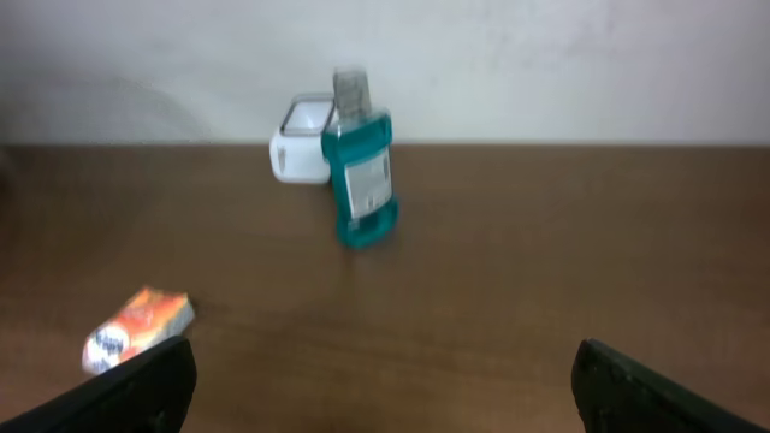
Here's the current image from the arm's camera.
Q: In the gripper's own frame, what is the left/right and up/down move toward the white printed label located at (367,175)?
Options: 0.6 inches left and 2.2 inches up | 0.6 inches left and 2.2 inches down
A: 0.6 inches left and 2.2 inches down
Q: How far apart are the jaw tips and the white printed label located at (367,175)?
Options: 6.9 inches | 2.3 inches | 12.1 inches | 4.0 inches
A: 12.1 inches
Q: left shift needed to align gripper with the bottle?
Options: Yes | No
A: Yes
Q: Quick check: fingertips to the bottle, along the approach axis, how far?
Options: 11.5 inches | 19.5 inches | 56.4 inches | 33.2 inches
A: 11.5 inches
